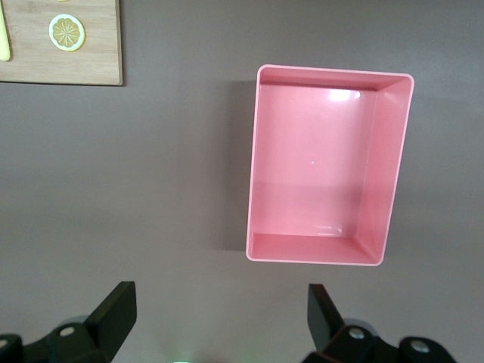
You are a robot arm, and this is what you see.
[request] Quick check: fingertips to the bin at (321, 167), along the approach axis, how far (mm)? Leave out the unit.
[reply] 414
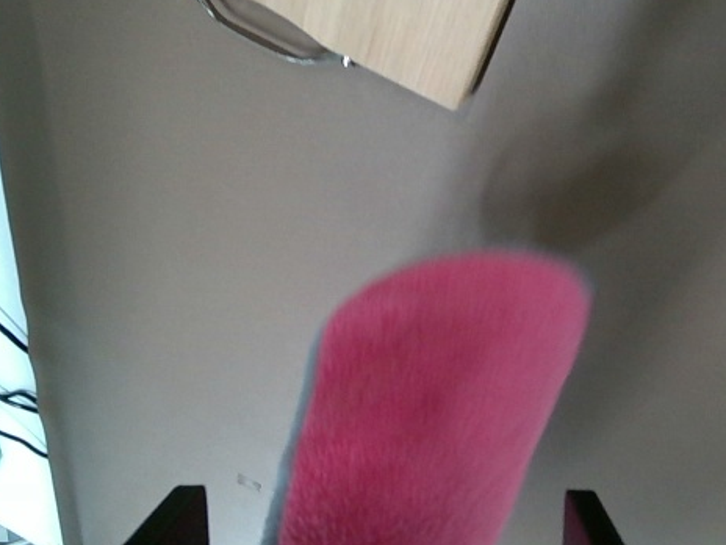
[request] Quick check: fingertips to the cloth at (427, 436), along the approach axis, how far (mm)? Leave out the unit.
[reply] 25
